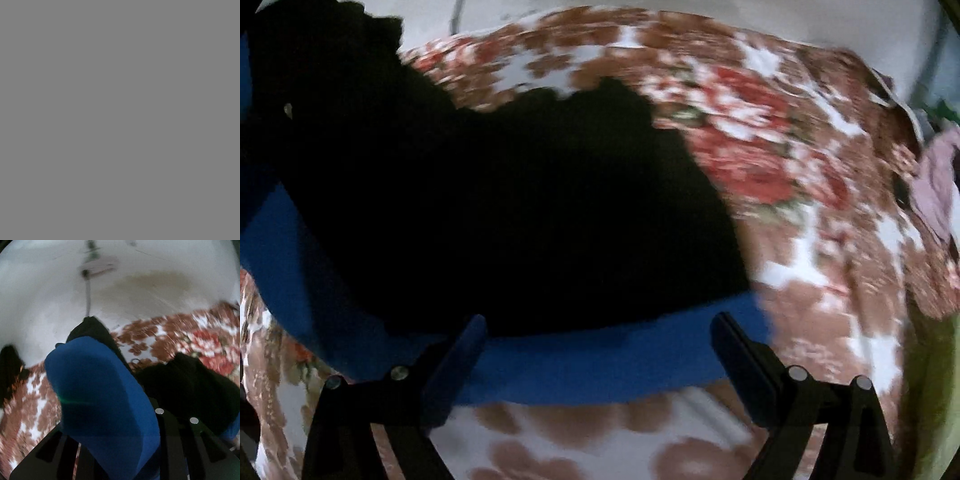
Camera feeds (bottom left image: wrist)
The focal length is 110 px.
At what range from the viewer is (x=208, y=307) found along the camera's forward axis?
0.528 metres

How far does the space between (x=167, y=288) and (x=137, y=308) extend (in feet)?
0.712

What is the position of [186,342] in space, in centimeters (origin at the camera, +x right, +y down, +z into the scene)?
(29.9, -8.0, 44.3)

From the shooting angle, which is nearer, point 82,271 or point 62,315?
point 82,271

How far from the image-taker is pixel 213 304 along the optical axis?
0.515 metres

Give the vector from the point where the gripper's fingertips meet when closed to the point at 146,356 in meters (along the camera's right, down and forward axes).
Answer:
(0.097, -0.054, 0.335)

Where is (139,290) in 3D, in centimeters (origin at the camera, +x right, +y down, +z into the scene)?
(9.3, -36.6, 50.8)

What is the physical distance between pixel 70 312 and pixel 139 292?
1.280 ft

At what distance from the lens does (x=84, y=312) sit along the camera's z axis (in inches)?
21.98

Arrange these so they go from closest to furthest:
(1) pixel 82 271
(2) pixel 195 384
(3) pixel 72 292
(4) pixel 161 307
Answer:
1. (2) pixel 195 384
2. (1) pixel 82 271
3. (3) pixel 72 292
4. (4) pixel 161 307

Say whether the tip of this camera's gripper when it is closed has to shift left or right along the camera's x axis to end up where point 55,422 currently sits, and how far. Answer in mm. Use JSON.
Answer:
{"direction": "left", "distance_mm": 250}

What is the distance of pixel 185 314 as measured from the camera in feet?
1.663

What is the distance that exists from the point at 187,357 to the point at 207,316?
46.0cm

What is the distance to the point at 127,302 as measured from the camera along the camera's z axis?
0.547 metres

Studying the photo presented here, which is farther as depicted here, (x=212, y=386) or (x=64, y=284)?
(x=64, y=284)

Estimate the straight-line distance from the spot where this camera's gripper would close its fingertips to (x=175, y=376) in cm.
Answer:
20.2

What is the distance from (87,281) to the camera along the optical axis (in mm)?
460

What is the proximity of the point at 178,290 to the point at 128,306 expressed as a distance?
312 mm

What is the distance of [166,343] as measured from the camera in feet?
1.553

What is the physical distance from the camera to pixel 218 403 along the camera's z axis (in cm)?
17.3

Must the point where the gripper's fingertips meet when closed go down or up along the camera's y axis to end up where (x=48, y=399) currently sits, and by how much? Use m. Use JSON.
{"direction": "down", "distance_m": 0.136}

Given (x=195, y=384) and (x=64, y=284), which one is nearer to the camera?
(x=195, y=384)

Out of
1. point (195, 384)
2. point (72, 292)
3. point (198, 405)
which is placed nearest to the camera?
point (198, 405)

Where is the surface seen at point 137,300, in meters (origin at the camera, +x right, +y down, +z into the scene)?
(0.088, -0.318, 0.541)

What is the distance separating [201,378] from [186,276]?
0.602m

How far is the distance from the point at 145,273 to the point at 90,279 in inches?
11.11

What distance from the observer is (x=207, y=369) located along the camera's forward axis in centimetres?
25.1
